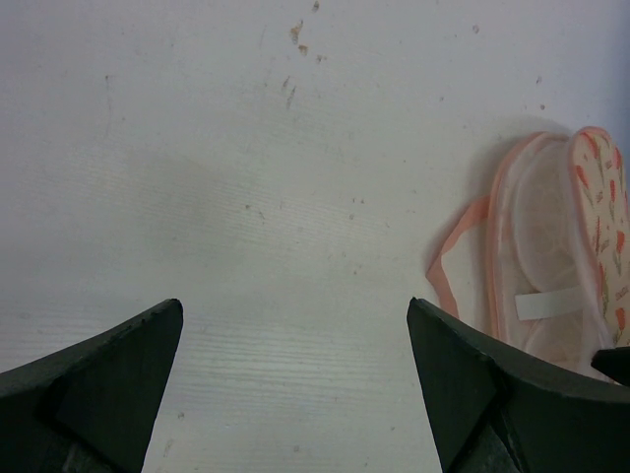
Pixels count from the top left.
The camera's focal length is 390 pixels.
**Question:** Give me the fingertip distance to the bag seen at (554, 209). Use inches.
**Answer:** 11.6 inches

**Question:** left/right distance from the fingertips to the pink strap
Use inches.
**Answer:** Right 6.0 inches

**Question:** How much approach distance remains between the fingertips and the pink strap? Use inches.
**Answer:** 6.8 inches

